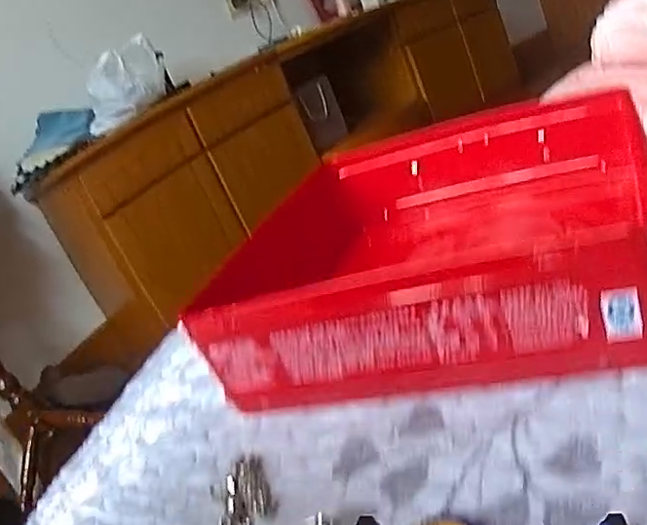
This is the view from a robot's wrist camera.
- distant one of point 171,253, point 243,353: Point 171,253.
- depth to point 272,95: 1.92 m.
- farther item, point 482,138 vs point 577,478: Point 482,138.
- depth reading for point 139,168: 1.64 m.
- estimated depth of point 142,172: 1.65 m.
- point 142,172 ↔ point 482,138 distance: 1.39 m.
